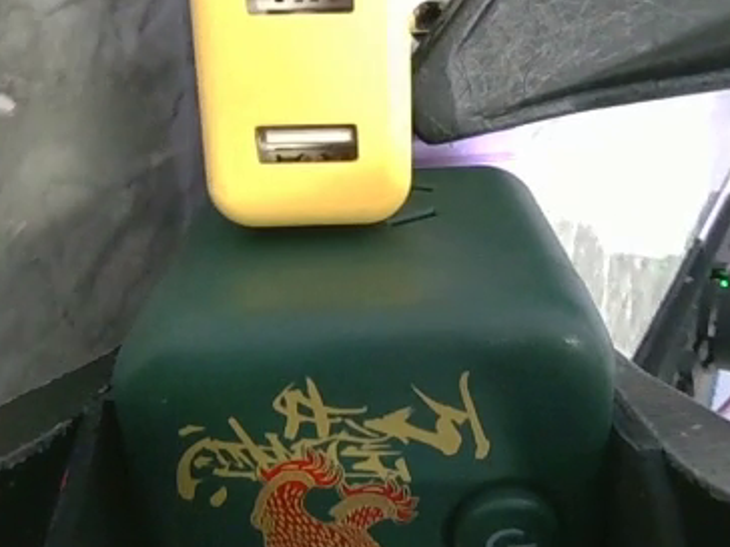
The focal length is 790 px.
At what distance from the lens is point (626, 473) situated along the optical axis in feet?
0.284

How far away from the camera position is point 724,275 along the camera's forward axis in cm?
46.6

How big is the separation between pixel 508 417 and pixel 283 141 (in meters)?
0.043

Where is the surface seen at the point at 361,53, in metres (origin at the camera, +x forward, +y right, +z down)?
(0.094, 0.000, -0.027)

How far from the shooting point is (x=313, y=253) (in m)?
0.102

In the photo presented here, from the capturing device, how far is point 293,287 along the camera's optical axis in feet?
0.304

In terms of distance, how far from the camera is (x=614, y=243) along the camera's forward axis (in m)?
0.356

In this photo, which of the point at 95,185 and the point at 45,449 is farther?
the point at 95,185

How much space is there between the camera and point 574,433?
8.7cm

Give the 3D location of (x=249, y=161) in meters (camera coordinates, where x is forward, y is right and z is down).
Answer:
(0.098, -0.014, -0.014)

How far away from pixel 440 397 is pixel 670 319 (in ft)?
1.271

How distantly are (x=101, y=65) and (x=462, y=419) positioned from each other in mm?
93

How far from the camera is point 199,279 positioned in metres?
0.097

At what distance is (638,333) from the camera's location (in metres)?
0.404

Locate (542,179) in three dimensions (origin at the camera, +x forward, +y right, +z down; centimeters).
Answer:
(28.4, 6.5, -3.5)

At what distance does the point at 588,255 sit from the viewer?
0.330m

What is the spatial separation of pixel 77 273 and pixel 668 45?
4.42 inches

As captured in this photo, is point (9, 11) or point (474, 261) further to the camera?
point (9, 11)

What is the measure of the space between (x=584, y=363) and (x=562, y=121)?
0.221m

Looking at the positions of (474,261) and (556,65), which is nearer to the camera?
(474,261)

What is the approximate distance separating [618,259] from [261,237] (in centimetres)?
28.6
